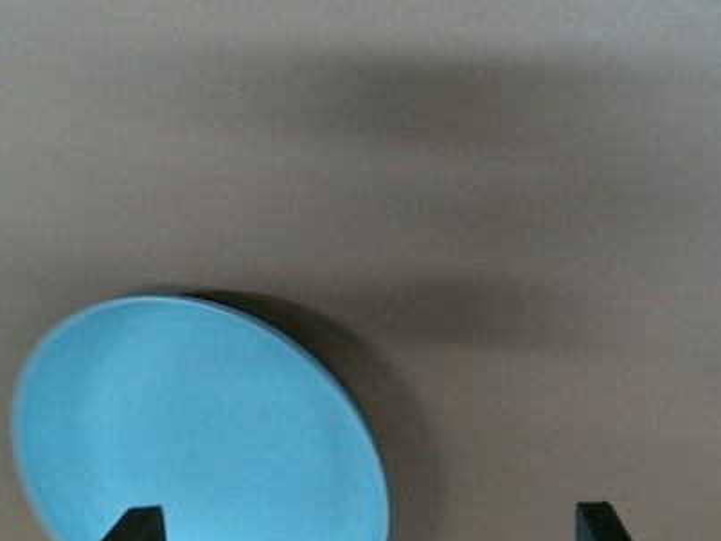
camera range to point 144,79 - 0.320 m.
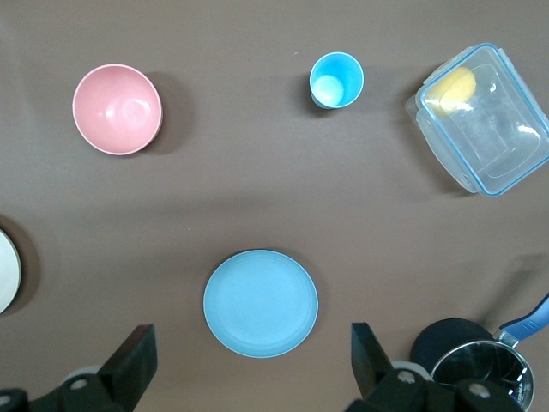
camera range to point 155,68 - 0.550 m.
